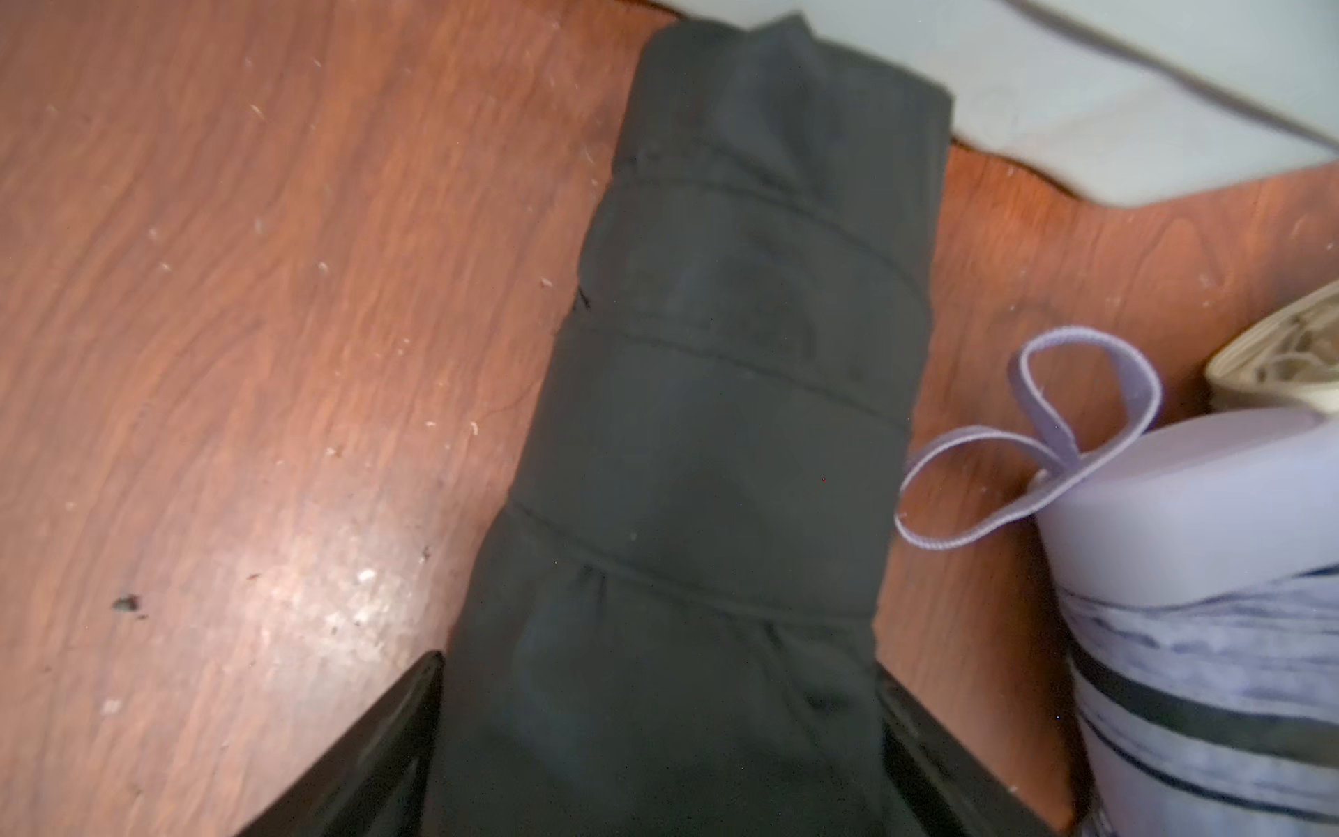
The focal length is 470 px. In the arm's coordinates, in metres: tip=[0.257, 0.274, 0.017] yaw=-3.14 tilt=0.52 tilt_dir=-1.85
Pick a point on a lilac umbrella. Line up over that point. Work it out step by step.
Lilac umbrella: pixel (1194, 545)
Spot straight below the gripper: (648, 661)
Error right in the picture ≈ 0.104 m
Error up in the picture ≈ 0.027 m
Picture right, in the arm's axes = (cos(yaw), sin(yaw)) = (cos(-3.14), sin(-3.14)) = (-1.000, -0.002)
Picture up, in the arm's axes = (-sin(yaw), cos(yaw)) = (0.002, -1.000)
Move = error right × picture right + error up × picture up = 0.104 × (-1.000, -0.002) + 0.027 × (0.002, -1.000) = (-0.104, -0.027) m
Target = tip + move = (0.257, 0.274) + (-0.104, -0.027) = (0.153, 0.247) m
Distance to move = √((-0.104)² + (-0.027)²) = 0.107 m
Lined up before moving (within 0.02 m)? 0.107 ≥ 0.02, so no
